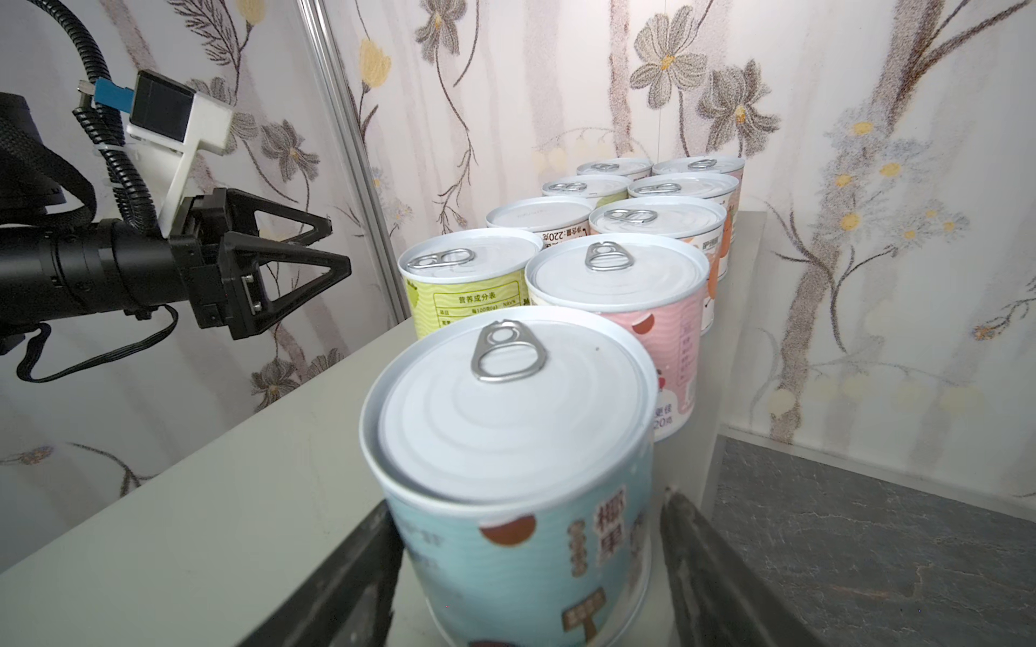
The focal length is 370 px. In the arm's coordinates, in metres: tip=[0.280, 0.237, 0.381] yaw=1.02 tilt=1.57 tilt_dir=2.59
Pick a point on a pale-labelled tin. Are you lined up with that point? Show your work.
Pale-labelled tin: at (462, 270)
Spot straight below the gripper: (527, 519)
Error right in the image: about -0.029 m
Error up in the image: about 0.104 m
Image right, in the arm's axes = (cos(yaw), sin(yaw)) = (cos(1.02), sin(1.02)) = (0.523, 0.852)
Image up, in the arm's axes = (-sin(yaw), cos(yaw)) = (-0.852, 0.523)
Move = error right * image right + error up * image up = -0.029 * (0.523, 0.852) + 0.104 * (-0.852, 0.523) = (-0.104, 0.030) m
Target = tip + move = (0.280, 0.237) + (-0.104, 0.030) = (0.176, 0.267) m
Length of the move = sqrt((-0.104)^2 + 0.030^2) = 0.108 m
Lined up (within 0.02 m)? 0.108 >= 0.02, so no
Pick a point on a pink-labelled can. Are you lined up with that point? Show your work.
Pink-labelled can: at (631, 277)
Spot straight below the gripper: (527, 519)
Error right in the image: about 0.046 m
Error up in the image: about 0.076 m
Image right, in the arm's axes = (cos(yaw), sin(yaw)) = (cos(1.02), sin(1.02)) = (0.523, 0.852)
Image up, in the arm's axes = (-sin(yaw), cos(yaw)) = (-0.852, 0.523)
Move = error right * image right + error up * image up = 0.046 * (0.523, 0.852) + 0.076 * (-0.852, 0.523) = (-0.041, 0.079) m
Target = tip + move = (0.280, 0.237) + (-0.041, 0.079) = (0.239, 0.316) m
Length of the move = sqrt((-0.041)^2 + 0.079^2) = 0.089 m
Lined up (within 0.02 m)? 0.089 >= 0.02, so no
